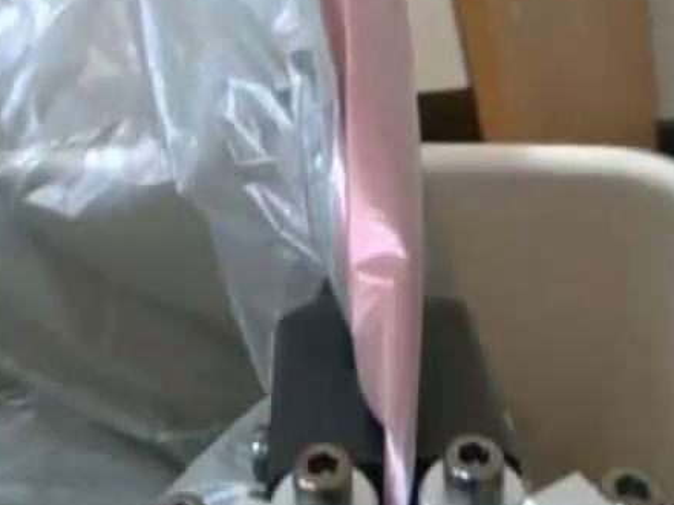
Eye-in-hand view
**How much distance separates the camera from the spot at (501,54)? Use centimeters. Number only.**
35

**Need depth of the spot at (454,69) from the camera. Use centimeters. Number only.**
34

**what's the real distance the spot at (463,0) to the spot at (501,54)
Use centimeters. Number only.**
3

**Give the depth of the spot at (507,83) relative to the camera. Use centimeters. Number only.**
36

**The spot at (463,0) is how far from the camera? Use centimeters. Number only.**
33

